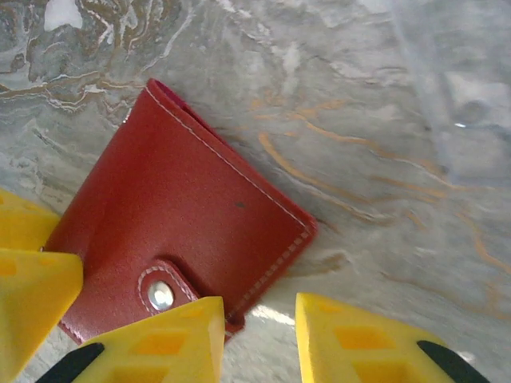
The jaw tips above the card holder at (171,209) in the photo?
No.
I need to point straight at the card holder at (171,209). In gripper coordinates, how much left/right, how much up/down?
Go 2.9 cm to the left and 2.2 cm up.
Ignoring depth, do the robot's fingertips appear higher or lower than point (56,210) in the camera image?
In the camera image, the robot's fingertips appear lower than point (56,210).
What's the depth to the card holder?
Estimated at 10.4 cm.
